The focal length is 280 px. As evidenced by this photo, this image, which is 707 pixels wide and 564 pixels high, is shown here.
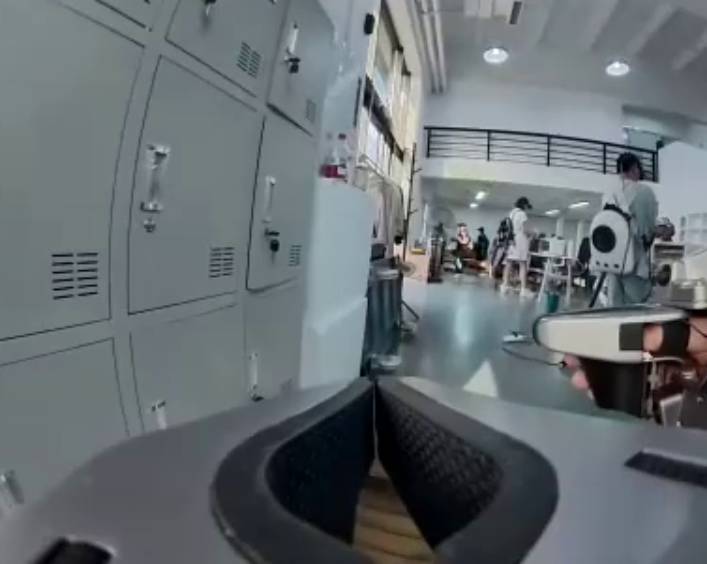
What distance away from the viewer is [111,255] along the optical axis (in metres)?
0.347

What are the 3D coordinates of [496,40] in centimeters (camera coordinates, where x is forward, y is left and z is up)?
(427.8, -304.1, 507.1)

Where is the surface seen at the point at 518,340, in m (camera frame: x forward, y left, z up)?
(2.340, -1.479, -0.559)

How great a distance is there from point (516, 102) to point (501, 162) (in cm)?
158.1

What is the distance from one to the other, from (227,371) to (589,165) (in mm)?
7720

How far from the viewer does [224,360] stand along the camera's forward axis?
2.049 feet

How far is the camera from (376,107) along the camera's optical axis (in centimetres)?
351.2

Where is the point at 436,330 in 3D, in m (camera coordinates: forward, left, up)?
(2.685, -0.794, -0.484)

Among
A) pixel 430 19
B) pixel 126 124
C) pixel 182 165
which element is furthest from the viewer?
pixel 430 19

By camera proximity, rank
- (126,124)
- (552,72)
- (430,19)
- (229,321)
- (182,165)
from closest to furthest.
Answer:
1. (126,124)
2. (182,165)
3. (229,321)
4. (430,19)
5. (552,72)

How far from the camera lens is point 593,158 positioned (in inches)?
192.73

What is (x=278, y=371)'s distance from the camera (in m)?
0.864

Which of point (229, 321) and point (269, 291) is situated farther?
point (269, 291)

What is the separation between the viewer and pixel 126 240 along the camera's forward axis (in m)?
0.365

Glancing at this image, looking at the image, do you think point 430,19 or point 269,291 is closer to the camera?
point 269,291

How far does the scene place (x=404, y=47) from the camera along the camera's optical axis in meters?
4.508

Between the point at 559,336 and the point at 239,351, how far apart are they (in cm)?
66.9

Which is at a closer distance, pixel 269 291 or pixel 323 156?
pixel 269 291

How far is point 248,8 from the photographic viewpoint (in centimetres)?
43.2

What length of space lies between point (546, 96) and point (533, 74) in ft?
2.076

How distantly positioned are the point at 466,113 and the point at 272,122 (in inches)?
268.42

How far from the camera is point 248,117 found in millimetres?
544

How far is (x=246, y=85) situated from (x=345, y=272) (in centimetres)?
79.7
